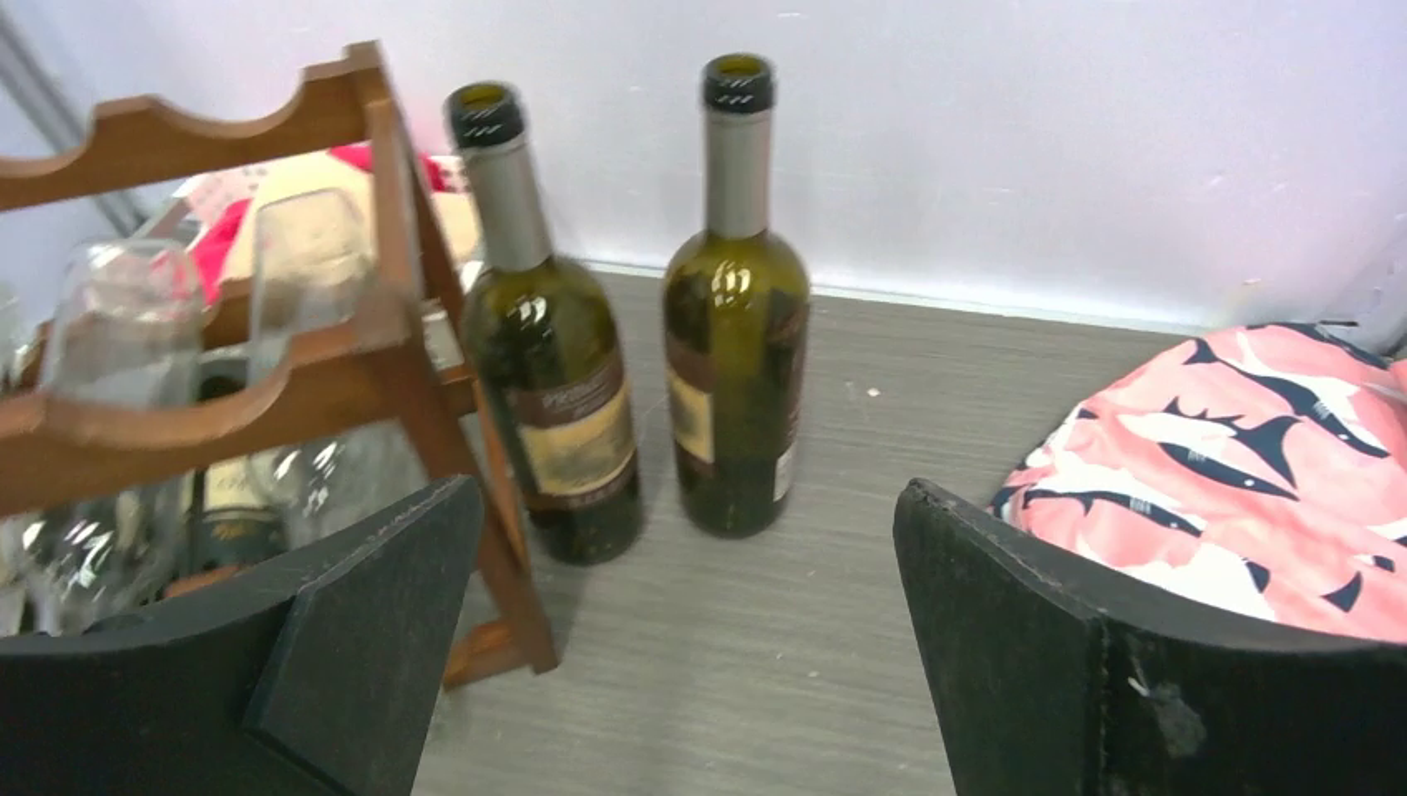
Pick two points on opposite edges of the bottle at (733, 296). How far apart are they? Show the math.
Actual size ≈ 6.9 cm
Edge pixels: (662, 296), (808, 296)
Size in pixels = 808 − 662 = 146 px
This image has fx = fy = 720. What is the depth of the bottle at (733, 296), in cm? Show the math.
Depth = focal length × actual size ÷ size in pixels = 720 × 6.9 ÷ 146 = 34.0 cm
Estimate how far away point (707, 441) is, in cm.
39.1
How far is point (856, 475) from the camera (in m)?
0.50
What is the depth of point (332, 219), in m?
0.41
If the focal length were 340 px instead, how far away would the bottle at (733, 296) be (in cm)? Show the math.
Depth = focal length × actual size ÷ size in pixels = 340 × 6.9 ÷ 146 = 16.1 cm
